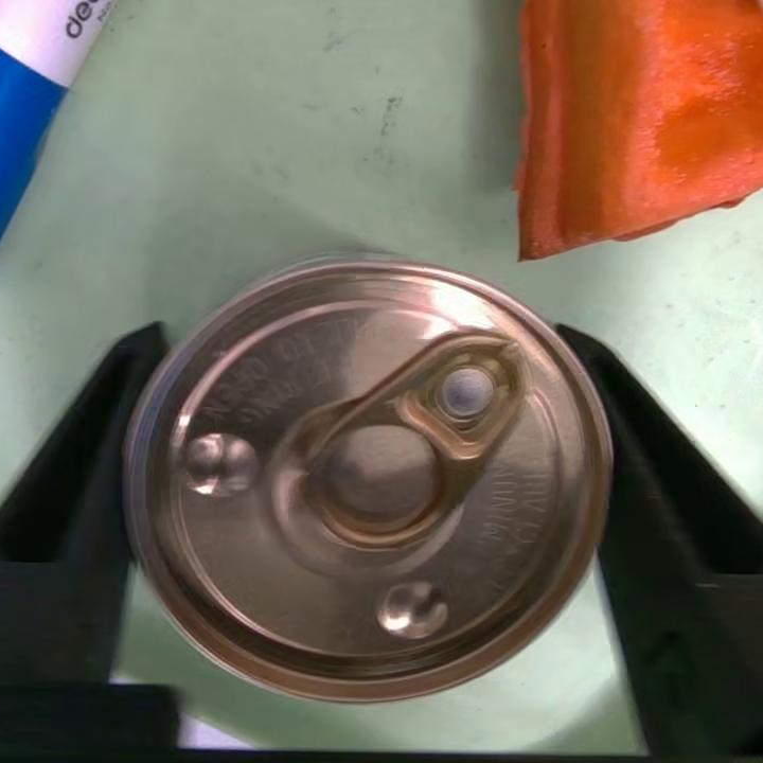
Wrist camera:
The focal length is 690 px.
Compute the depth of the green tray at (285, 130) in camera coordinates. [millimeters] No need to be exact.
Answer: 113 millimetres.
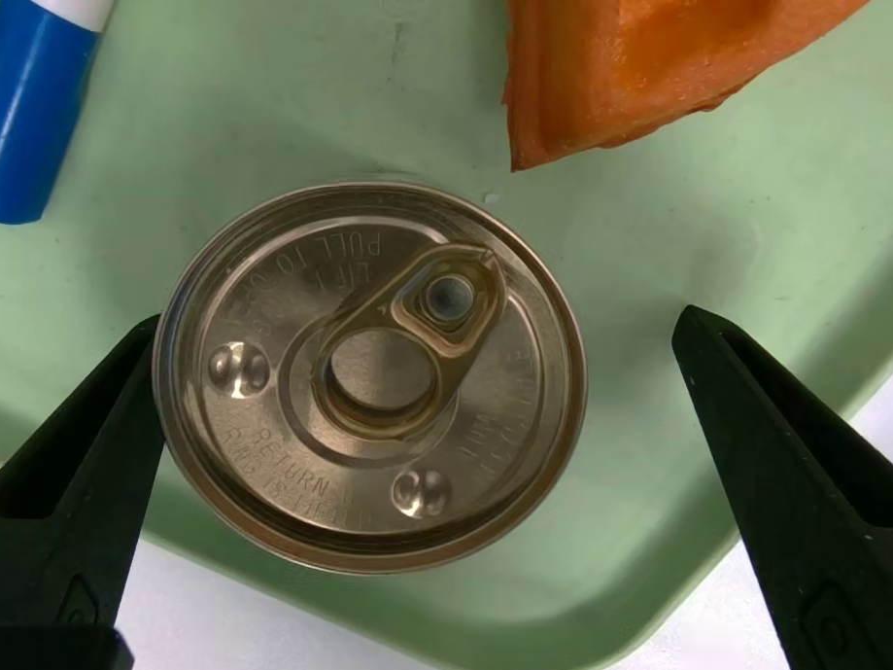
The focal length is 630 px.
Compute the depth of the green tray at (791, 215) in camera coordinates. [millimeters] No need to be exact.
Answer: 118 millimetres.
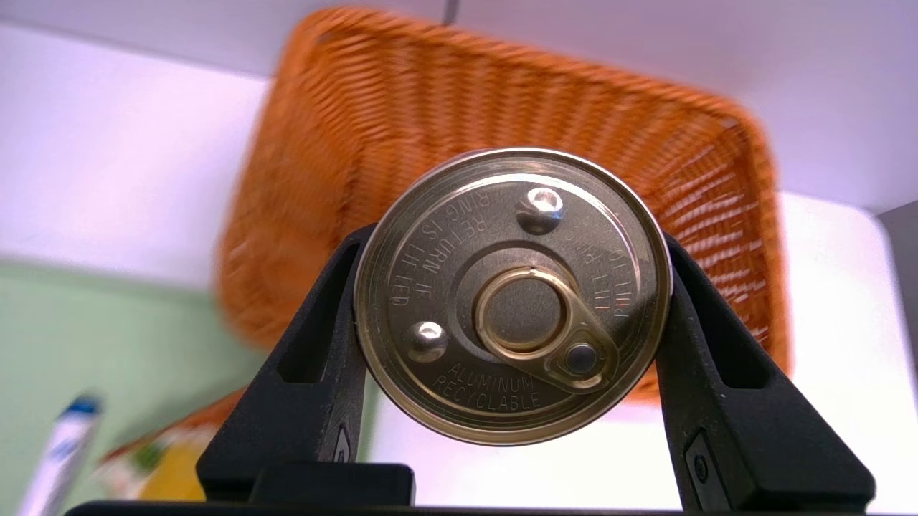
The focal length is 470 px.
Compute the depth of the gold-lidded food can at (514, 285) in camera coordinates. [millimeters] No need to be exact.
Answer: 95 millimetres.
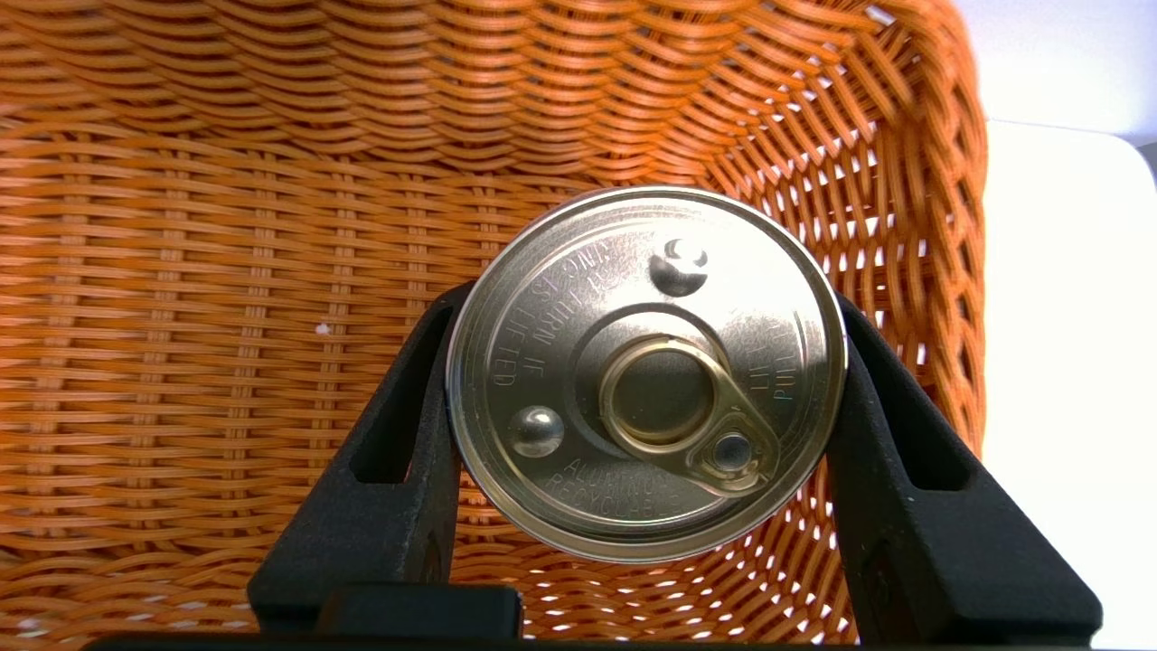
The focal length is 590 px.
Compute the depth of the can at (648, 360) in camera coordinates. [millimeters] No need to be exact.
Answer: 93 millimetres.
